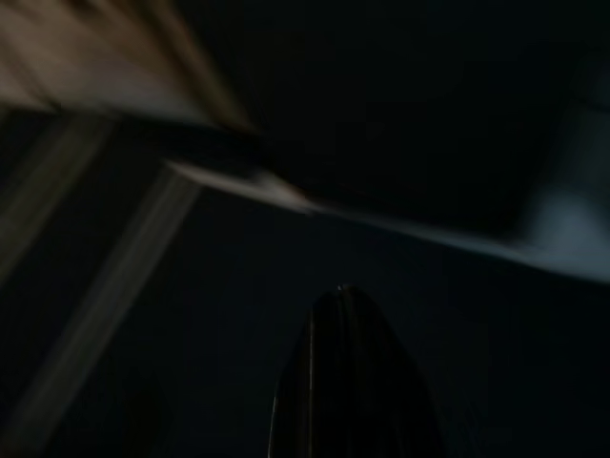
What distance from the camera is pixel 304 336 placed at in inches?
3.46

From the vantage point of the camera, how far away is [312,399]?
7.2cm
